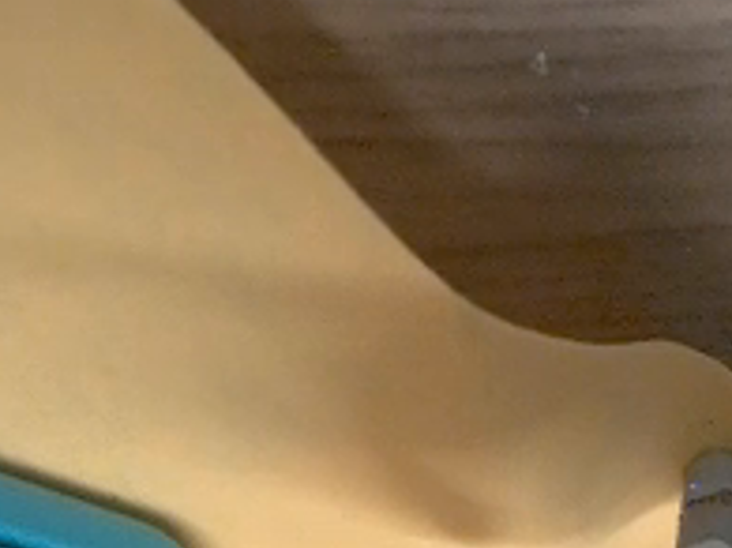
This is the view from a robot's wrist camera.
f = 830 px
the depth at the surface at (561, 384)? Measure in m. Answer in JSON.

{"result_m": 0.140}

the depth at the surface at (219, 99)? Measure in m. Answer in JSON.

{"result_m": 0.137}

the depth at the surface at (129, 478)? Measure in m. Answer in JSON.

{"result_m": 0.159}

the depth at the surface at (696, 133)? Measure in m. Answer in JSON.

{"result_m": 0.124}

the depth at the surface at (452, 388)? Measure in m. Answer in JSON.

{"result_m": 0.143}

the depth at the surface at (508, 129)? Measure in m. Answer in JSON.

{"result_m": 0.130}

